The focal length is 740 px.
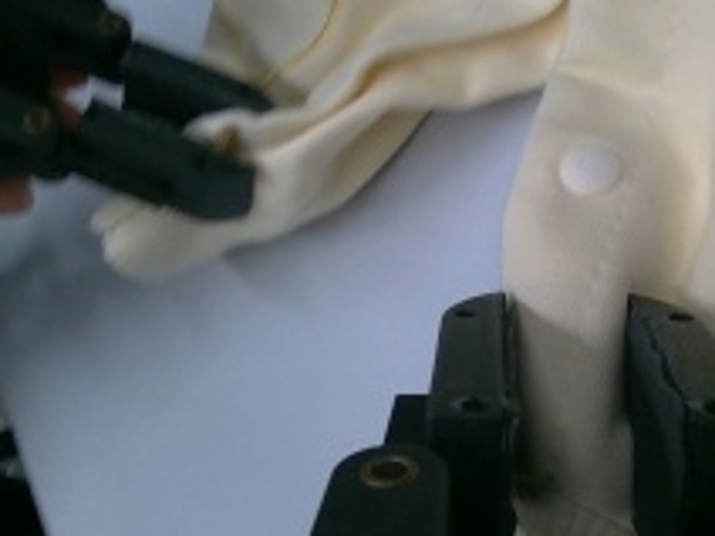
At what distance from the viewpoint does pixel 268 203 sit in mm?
201

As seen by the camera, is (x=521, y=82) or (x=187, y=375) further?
(x=187, y=375)

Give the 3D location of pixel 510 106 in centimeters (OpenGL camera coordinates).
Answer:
(4.1, 4.3, -19.4)

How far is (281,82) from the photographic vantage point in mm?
219

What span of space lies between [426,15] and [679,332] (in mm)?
125

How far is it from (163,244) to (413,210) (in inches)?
2.75

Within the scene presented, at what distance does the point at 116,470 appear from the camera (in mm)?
254

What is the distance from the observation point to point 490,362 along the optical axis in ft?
0.291

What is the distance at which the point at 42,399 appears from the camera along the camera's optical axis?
0.298 metres

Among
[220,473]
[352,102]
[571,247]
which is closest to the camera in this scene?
[571,247]

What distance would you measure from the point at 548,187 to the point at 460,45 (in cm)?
5.8

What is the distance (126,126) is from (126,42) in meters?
0.032

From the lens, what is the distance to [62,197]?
0.343 m

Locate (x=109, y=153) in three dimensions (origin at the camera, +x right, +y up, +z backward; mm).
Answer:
(-58, 27, -190)

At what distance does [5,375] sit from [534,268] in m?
0.260

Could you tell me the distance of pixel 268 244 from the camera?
0.242m

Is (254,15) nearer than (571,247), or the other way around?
(571,247)

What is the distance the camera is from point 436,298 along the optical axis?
0.622 ft

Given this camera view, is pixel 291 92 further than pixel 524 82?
Yes

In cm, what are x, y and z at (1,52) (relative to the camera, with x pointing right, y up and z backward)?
(-9.3, 5.7, -21.8)

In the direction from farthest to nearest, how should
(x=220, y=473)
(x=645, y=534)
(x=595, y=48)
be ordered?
(x=220, y=473), (x=595, y=48), (x=645, y=534)

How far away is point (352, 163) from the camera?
0.201 metres

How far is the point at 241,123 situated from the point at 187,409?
9.6cm
